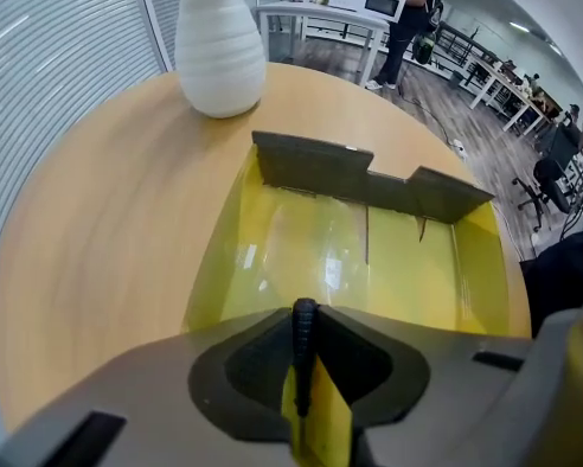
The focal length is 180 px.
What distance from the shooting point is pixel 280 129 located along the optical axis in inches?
7.22

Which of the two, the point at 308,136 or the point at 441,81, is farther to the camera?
the point at 441,81

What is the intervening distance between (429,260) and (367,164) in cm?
10.0

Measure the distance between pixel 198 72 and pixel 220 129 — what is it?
6.8cm

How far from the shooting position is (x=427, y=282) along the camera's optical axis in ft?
0.41

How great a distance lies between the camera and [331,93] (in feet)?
0.72

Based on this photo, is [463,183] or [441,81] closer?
[463,183]

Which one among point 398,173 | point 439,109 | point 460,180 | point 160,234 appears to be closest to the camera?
point 460,180

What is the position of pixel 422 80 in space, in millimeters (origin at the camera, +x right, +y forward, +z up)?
(1999, 1753, 2317)

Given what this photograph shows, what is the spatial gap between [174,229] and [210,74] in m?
0.15

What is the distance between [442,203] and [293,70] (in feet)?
1.05

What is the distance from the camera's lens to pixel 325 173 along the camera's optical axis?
0.416 ft

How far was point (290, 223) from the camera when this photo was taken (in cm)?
14.0

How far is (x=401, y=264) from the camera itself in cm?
12.9

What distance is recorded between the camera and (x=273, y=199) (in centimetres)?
14.7

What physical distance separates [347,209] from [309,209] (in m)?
0.03

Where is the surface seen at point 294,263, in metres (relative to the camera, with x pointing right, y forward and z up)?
(0.002, 0.130, -0.022)

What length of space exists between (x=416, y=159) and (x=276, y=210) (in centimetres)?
17.8

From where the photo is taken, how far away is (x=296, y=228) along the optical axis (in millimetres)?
139

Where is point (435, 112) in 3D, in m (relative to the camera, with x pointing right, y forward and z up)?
(1.650, 1.413, 1.366)

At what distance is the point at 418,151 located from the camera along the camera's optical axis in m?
0.18

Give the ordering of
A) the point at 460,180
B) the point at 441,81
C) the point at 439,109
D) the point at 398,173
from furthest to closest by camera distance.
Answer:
the point at 441,81, the point at 439,109, the point at 398,173, the point at 460,180

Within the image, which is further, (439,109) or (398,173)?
(439,109)
